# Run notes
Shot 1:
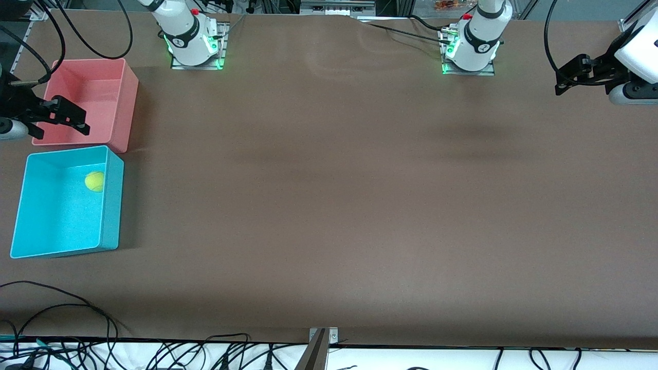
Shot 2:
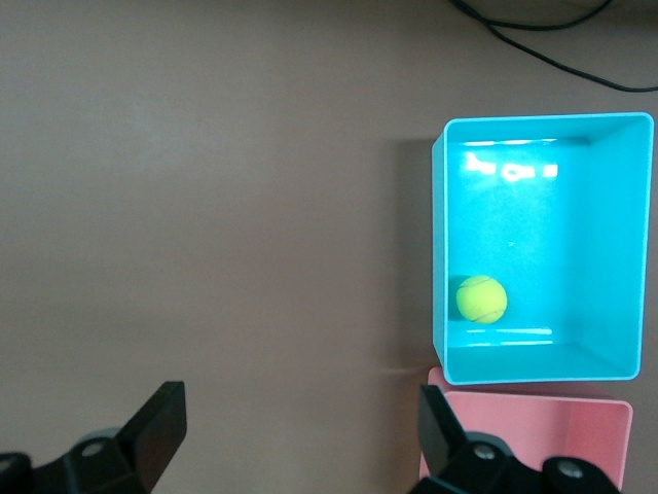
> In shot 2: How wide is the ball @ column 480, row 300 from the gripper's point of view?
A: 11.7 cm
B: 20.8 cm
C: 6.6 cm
C
